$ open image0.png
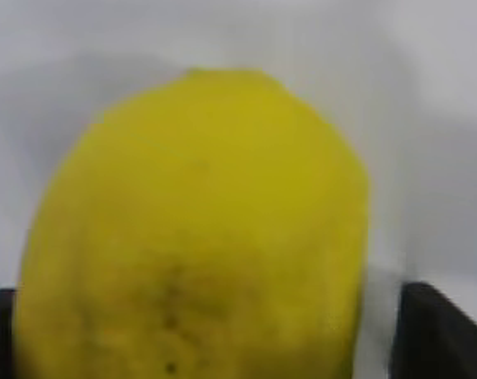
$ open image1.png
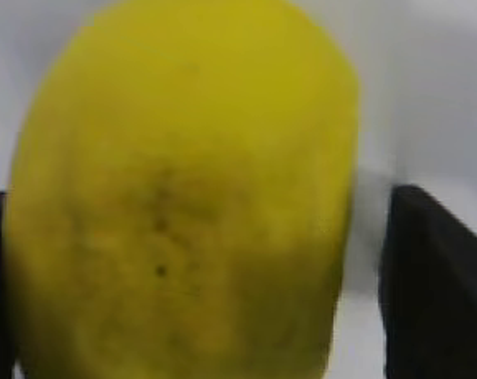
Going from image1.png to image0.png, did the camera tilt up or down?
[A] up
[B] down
[A]
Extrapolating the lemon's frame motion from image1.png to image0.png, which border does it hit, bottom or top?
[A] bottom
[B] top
[A]
